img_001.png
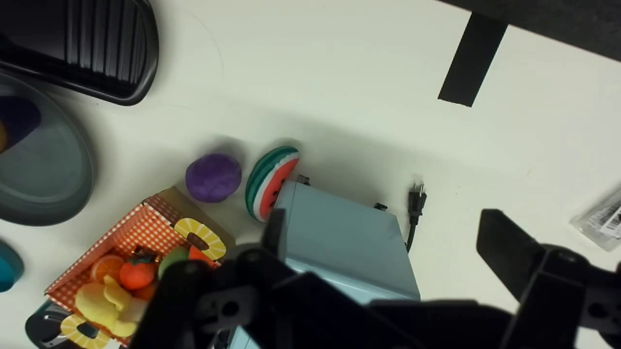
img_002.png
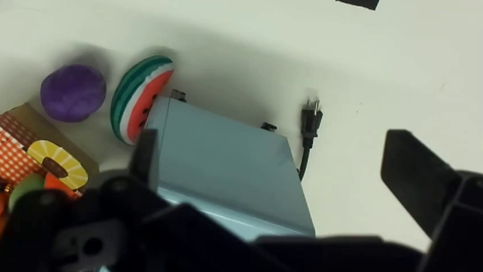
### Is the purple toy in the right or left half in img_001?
left

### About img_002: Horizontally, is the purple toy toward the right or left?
left

